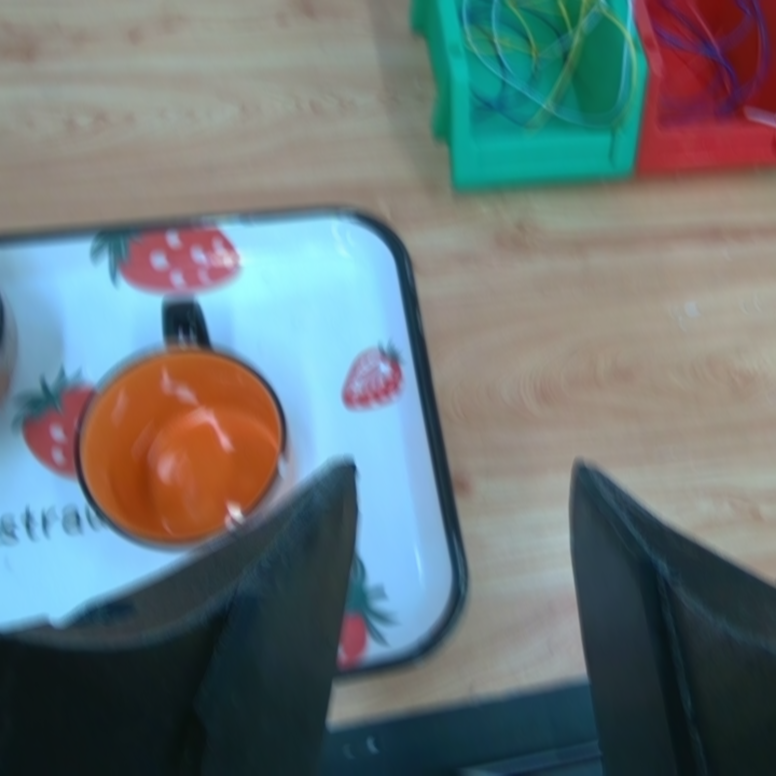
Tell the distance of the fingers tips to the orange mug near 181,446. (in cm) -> 26.9 centimetres.
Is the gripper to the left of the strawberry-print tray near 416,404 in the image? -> Nope.
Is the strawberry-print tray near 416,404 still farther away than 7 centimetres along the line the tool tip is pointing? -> Yep.
